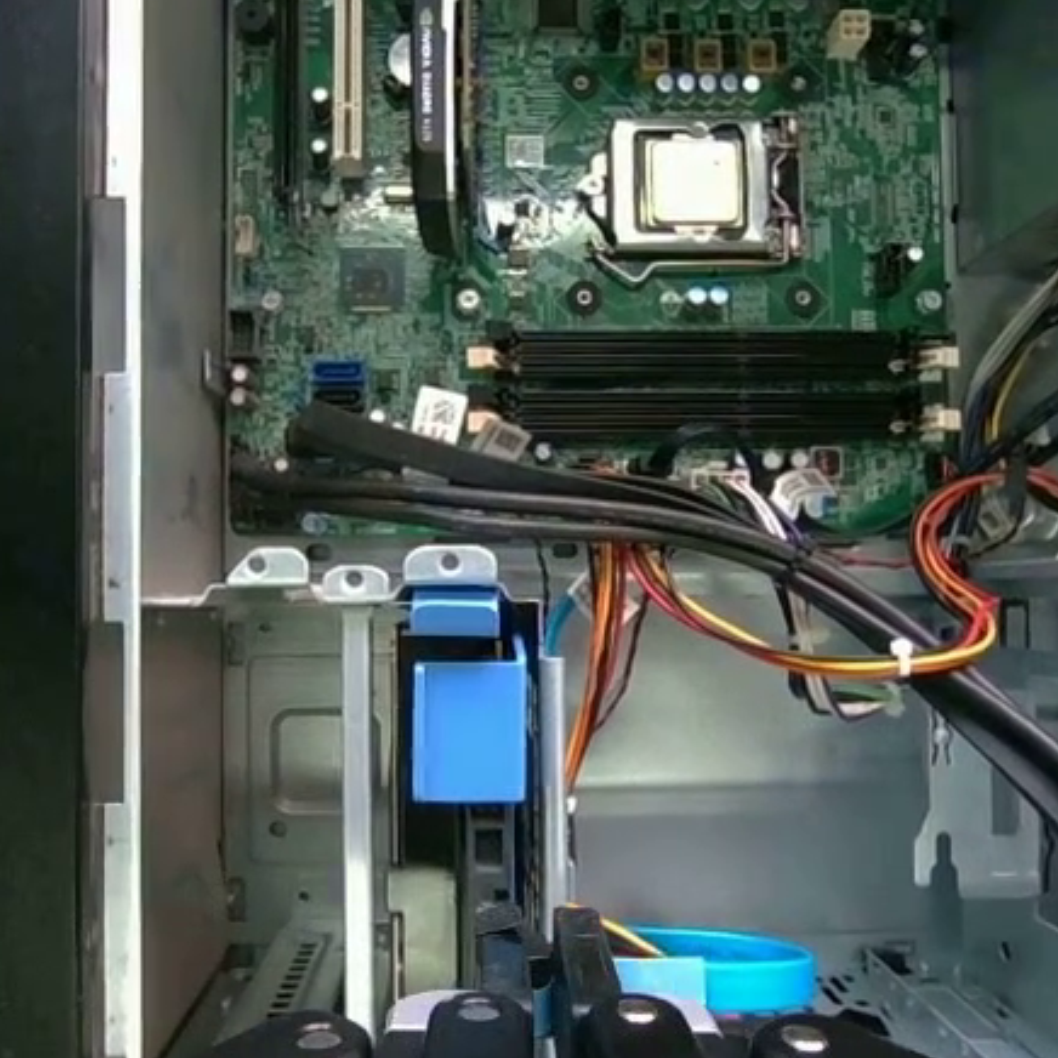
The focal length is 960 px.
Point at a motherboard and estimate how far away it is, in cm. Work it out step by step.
Position in the image: (556, 214)
Endpoints: (226, 251), (945, 251)
Apparent span = 945 - 226 = 719 px
Real span: about 24.5 cm
Depth = focal length * real span / apparent span = 960 * 24.5 / 719 = 32.7 cm
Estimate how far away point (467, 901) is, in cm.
18.2
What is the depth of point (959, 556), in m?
0.308
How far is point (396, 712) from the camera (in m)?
0.183
